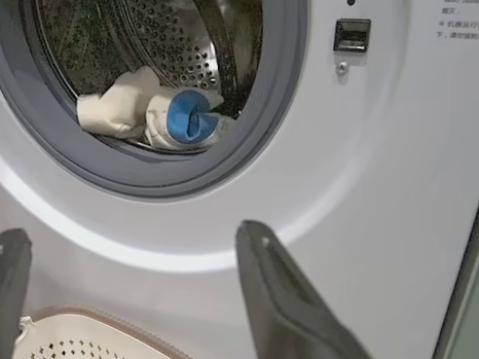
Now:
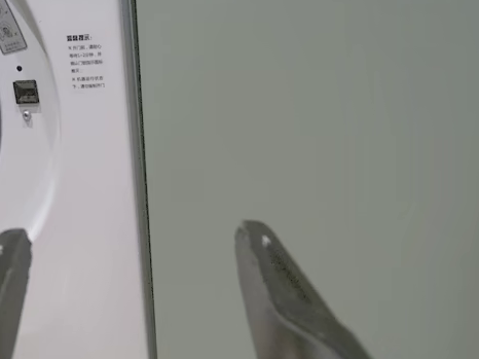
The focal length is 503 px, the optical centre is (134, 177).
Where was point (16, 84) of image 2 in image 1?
[341, 24]
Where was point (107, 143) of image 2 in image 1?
[464, 123]
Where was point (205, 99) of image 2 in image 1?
out of view
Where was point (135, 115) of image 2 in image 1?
out of view
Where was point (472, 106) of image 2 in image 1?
out of view
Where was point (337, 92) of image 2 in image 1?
out of view
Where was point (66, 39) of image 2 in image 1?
out of view
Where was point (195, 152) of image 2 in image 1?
out of view
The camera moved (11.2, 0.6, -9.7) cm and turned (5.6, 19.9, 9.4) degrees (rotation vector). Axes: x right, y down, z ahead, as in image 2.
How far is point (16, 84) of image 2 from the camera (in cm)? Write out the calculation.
Match in image 1: (341, 24)
Lens distortion: small
Corrected for the turn = (341, 24) rotated by (-5.6, -19.9, -9.4) degrees = (133, 70)
Parallax in x = 133 - 16 = 117 px
Pixels from centre = 133 - 134 = -1 px
Depth = (focal length * move right - pixels from centre * move ahead) / parallax = (503 * 11.2 - (-1) * (-9.7)) / 117 = (5633.6 - 9.7) / 117 = 5623.9 / 117 = 48.1 cm
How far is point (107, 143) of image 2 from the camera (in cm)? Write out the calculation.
Match in image 1: (464, 123)
Lens distortion: too large to triangulate
Depth by eye ≈ 47.7 cm
